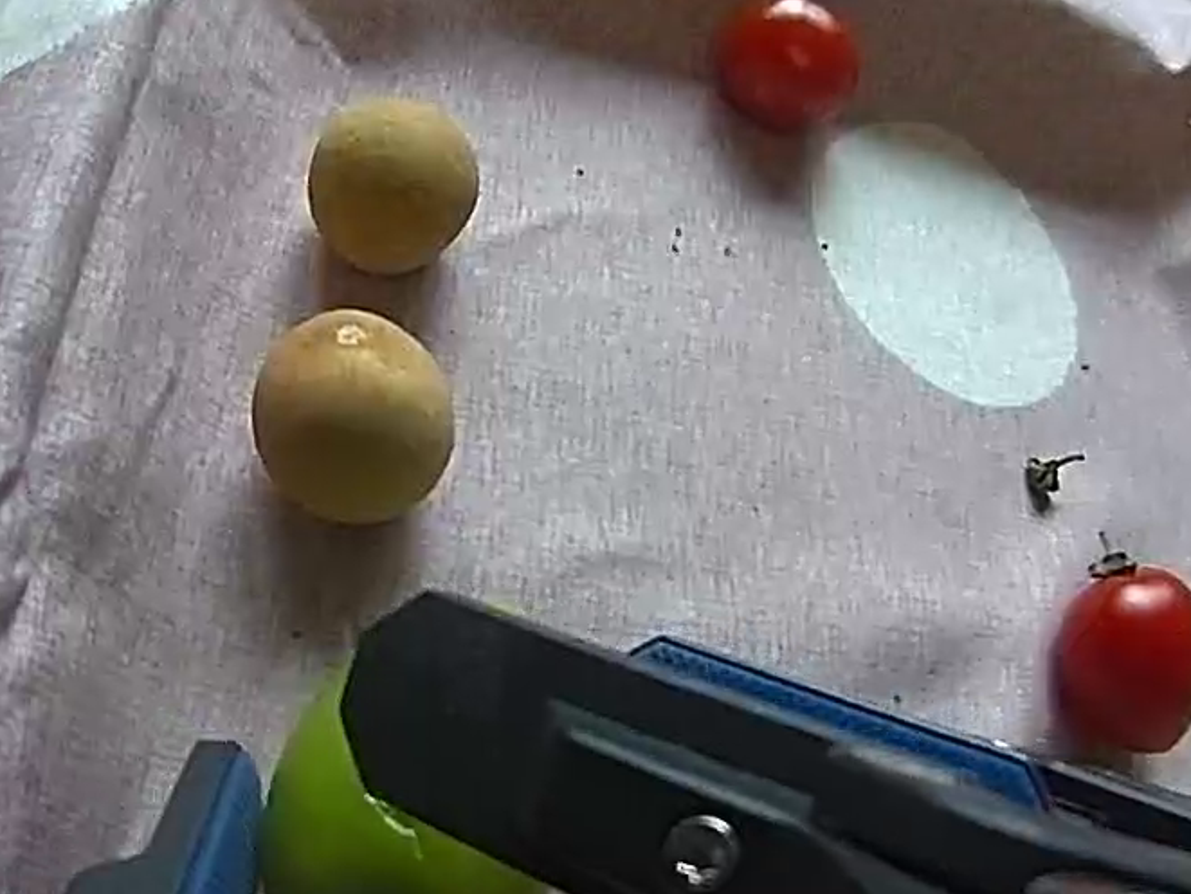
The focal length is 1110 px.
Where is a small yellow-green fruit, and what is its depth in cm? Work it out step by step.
Location: (391, 168)
Edges: (393, 98), (393, 274)
Apparent span = 274 - 98 = 176 px
Actual span ~ 2.6 cm
Distance = focal length * actual span / apparent span = 1110 * 2.6 / 176 = 16.4 cm
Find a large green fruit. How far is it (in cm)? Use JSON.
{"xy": [372, 884], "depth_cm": 10.1}
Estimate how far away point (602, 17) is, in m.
0.199
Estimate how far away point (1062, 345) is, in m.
0.202
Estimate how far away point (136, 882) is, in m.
0.091
